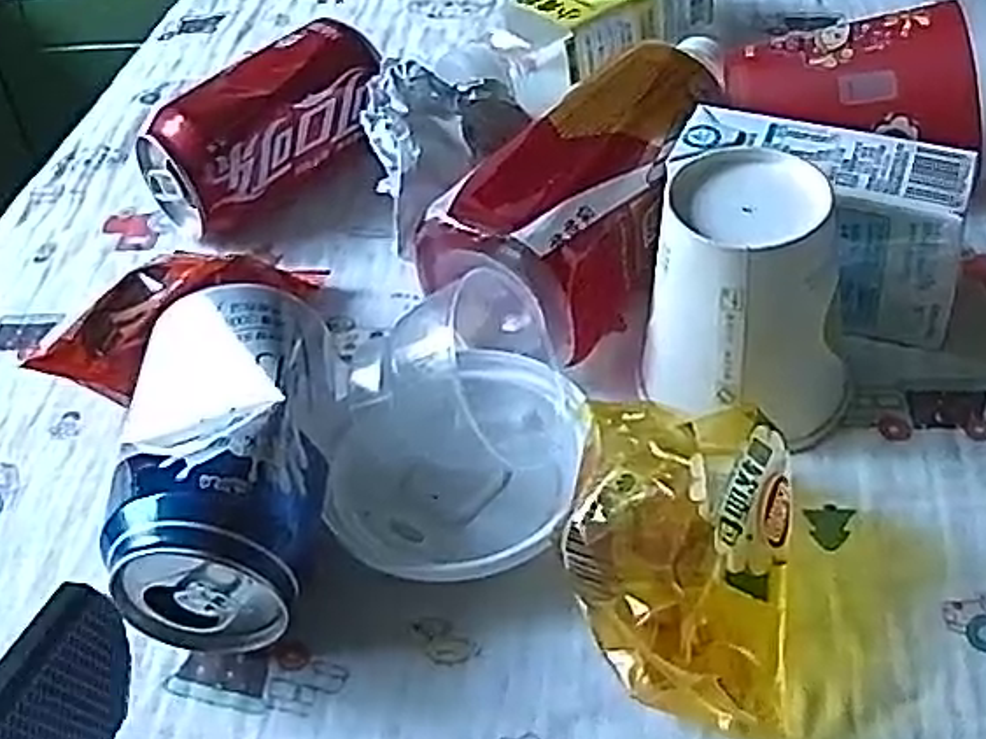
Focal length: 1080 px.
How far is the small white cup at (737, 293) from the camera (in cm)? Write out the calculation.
Real size ≈ 5.5 cm
Edge pixels: (653, 282), (830, 305)
Size in pixels = sqrt((830 - 653)^2 + (305 - 282)^2) = 178 px
Depth = focal length * real size / size in pixels = 1080 * 5.5 / 178 = 33.4 cm
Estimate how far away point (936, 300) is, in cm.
36.3
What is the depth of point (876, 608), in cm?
30.4
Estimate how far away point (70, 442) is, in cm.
38.6
